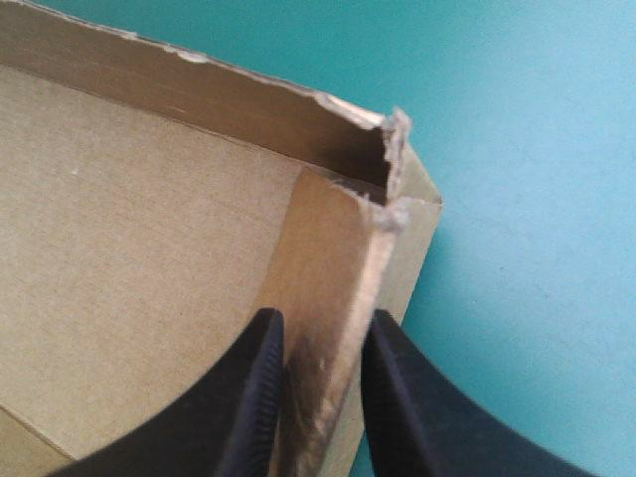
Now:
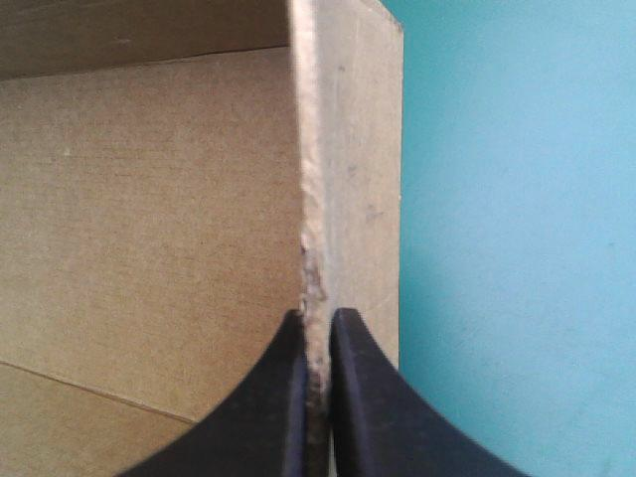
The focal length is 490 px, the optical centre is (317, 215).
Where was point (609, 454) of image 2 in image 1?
out of view
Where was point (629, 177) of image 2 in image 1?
out of view
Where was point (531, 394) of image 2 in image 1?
out of view
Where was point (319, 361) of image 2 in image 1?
moved
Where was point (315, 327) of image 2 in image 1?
moved
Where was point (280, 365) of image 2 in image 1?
on the gripper
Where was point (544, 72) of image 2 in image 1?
out of view
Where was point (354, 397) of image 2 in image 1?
on the gripper
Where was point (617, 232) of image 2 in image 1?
out of view
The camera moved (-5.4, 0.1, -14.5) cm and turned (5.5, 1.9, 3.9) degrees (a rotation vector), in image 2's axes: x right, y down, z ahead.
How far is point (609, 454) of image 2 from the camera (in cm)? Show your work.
Same point in image 1: out of view, so can't triangulate
Estimated depth ≈ 31.0 cm
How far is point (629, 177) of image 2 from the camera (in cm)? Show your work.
Same point in image 1: out of view, so can't triangulate
Estimated depth ≈ 34.4 cm
